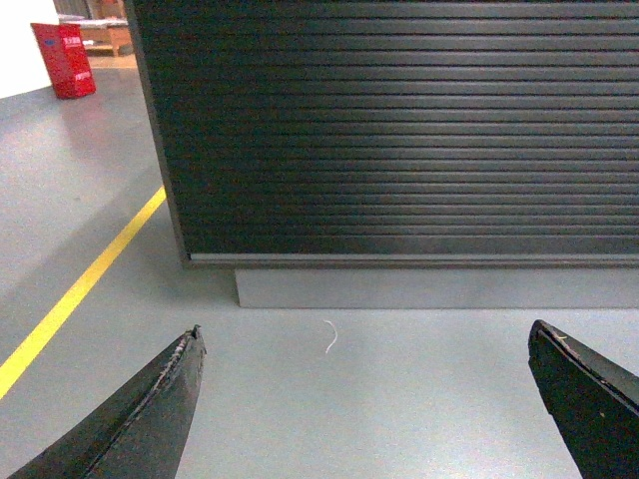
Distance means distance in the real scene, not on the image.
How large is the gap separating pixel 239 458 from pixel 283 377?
0.173 meters

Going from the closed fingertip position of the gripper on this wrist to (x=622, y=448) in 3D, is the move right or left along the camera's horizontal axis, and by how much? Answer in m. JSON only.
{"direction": "right", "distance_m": 0.045}

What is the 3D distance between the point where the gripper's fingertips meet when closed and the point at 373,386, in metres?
0.716

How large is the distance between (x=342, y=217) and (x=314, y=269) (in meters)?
0.171

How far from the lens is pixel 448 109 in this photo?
681 mm

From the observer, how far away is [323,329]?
89.7 centimetres

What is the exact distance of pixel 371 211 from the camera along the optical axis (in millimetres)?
775

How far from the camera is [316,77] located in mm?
659

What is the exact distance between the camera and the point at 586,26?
24.27 inches

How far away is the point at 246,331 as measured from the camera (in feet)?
2.929

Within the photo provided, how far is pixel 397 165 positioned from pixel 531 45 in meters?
0.280

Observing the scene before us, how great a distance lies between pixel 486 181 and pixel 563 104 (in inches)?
6.84

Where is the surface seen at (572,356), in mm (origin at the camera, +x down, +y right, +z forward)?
(23, 51, 83)

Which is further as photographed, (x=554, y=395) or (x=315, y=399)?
(x=315, y=399)

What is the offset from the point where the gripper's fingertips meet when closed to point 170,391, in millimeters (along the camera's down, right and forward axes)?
(8, -42, -18)

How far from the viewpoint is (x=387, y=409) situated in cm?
72.6

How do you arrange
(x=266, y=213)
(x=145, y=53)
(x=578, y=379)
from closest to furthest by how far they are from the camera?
(x=578, y=379) → (x=145, y=53) → (x=266, y=213)

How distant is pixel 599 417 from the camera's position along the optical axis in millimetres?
77

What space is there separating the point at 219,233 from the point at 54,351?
444mm

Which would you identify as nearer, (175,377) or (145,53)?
(175,377)

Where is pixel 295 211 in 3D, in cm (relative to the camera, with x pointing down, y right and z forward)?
(-7.0, -6.6, 77.9)

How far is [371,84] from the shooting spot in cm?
66.4

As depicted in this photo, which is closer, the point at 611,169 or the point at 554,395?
the point at 554,395

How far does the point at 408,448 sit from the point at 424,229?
39.9 centimetres

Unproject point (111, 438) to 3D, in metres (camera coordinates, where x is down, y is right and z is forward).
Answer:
(0.032, -0.037, 0.067)

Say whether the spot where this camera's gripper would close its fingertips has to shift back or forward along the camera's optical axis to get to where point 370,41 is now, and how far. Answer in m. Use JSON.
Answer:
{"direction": "forward", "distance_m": 0.532}

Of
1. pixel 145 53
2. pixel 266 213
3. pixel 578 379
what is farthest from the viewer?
pixel 266 213
